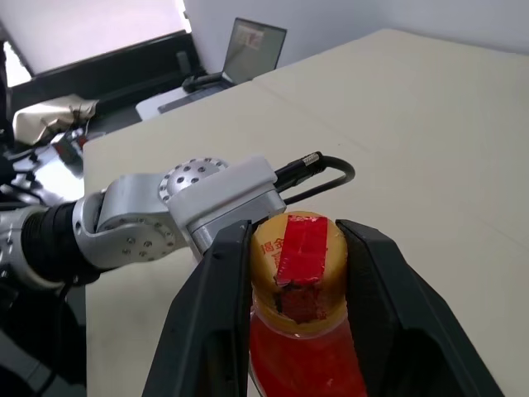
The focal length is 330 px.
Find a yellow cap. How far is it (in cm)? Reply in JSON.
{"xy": [297, 249], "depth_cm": 8.5}
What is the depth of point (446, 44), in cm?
66.7
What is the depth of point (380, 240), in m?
0.08
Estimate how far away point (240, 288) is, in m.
0.07
